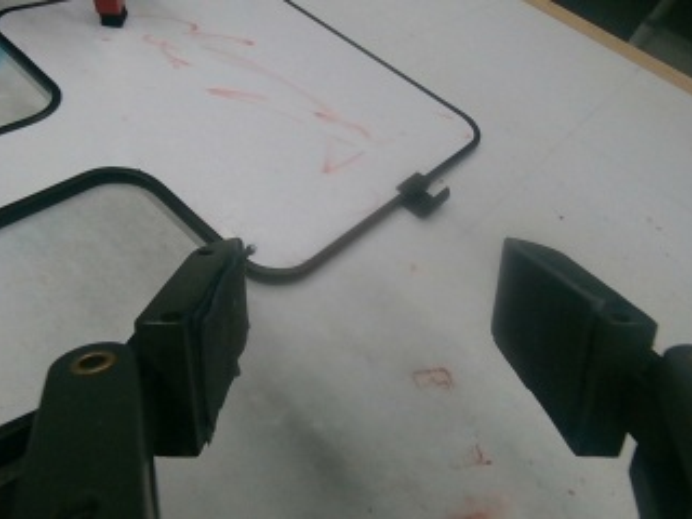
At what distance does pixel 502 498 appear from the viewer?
139 millimetres

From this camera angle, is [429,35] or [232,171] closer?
[232,171]

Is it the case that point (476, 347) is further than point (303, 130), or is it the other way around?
point (303, 130)

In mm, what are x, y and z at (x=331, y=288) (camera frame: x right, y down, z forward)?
(-5, 11, 171)

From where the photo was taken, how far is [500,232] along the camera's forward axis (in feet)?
0.694

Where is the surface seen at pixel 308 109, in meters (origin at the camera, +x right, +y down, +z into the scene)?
(-0.019, -0.073, 0.228)

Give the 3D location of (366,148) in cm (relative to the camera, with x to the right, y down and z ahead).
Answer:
(0.9, -5.2, 21.9)

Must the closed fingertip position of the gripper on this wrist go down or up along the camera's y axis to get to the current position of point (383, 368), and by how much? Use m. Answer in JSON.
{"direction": "down", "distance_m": 0.028}

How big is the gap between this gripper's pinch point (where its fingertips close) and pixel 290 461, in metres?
0.056

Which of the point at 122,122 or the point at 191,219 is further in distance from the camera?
the point at 122,122

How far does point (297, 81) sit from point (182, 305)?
7.61 inches

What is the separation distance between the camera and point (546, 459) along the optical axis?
0.149 metres

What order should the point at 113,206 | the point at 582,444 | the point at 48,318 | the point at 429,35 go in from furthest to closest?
the point at 429,35 > the point at 113,206 > the point at 48,318 > the point at 582,444

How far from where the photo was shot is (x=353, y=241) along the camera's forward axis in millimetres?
187

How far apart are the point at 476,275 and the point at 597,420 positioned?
11.8 centimetres

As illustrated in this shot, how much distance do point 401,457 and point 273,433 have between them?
0.126ft

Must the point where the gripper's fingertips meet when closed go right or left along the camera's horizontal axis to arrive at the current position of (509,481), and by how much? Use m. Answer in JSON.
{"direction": "right", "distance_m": 0.043}

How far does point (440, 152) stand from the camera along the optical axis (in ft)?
0.754

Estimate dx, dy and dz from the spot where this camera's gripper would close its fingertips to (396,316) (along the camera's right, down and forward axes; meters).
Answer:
(0.012, 0.012, 0.058)

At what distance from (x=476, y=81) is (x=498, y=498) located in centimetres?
24.2

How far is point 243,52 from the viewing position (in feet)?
0.805

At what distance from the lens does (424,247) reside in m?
0.195

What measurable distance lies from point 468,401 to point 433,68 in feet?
0.703

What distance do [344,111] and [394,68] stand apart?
0.069 metres

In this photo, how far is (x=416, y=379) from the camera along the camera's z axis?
0.156 meters

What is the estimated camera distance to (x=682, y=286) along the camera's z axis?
218 millimetres

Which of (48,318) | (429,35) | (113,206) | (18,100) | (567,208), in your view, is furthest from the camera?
(429,35)
